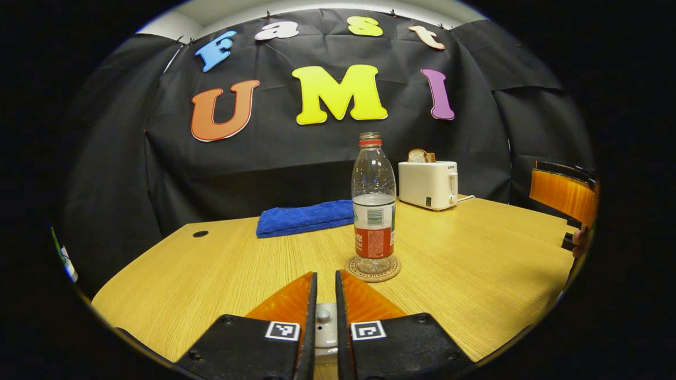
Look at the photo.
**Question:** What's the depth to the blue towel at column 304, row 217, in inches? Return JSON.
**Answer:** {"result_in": 18.8}

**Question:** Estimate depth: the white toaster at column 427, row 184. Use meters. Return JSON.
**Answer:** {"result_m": 0.500}

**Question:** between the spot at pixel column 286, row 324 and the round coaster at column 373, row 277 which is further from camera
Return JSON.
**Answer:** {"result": "round coaster at column 373, row 277"}

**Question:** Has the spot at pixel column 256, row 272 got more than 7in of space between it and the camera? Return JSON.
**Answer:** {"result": true}

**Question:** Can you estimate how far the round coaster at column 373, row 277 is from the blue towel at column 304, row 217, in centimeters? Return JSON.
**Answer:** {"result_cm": 28.5}

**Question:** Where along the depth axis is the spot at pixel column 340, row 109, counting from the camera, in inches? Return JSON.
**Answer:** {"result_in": 24.8}

